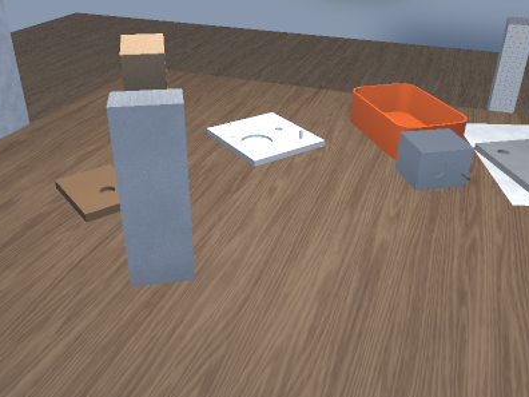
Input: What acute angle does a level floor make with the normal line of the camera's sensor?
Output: 31 deg
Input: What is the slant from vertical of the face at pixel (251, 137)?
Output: 83 deg
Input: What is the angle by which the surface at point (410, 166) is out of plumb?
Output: 0 deg
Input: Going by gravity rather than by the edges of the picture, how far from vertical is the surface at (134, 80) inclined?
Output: 11 deg
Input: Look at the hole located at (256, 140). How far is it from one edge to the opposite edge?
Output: 54 mm
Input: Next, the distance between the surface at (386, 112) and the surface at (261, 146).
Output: 298 mm
